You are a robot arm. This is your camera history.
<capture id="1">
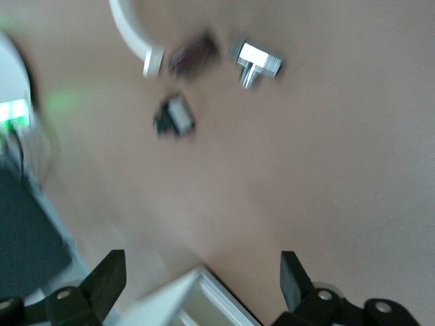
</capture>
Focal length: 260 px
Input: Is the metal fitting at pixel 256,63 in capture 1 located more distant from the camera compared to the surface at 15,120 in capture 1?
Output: No.
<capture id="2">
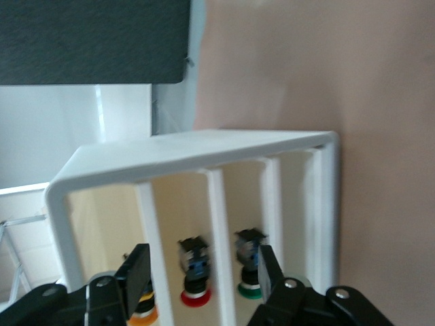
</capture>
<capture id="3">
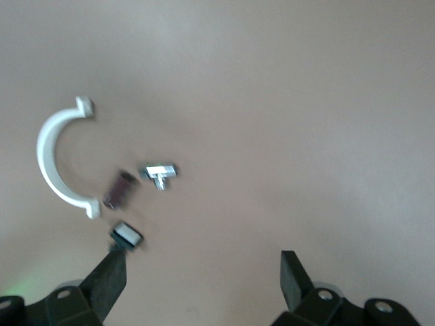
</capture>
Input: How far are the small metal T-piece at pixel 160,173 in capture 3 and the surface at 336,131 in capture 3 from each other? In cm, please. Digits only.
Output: 27.9
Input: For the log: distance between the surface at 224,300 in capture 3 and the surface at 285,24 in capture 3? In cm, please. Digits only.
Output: 46.3
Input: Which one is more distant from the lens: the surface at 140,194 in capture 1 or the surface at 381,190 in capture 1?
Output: surface at 140,194 in capture 1
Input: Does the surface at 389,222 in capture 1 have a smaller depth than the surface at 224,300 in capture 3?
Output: Yes.
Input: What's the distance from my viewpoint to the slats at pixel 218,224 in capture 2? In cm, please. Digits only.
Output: 26.6
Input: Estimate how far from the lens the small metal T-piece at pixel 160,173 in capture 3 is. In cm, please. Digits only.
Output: 41.9
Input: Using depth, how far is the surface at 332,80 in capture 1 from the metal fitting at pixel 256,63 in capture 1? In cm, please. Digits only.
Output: 7.8
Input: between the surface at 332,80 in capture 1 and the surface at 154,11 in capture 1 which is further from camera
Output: surface at 154,11 in capture 1
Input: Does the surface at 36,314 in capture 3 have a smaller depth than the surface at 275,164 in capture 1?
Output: Yes.
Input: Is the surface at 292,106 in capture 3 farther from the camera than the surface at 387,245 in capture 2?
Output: Yes.
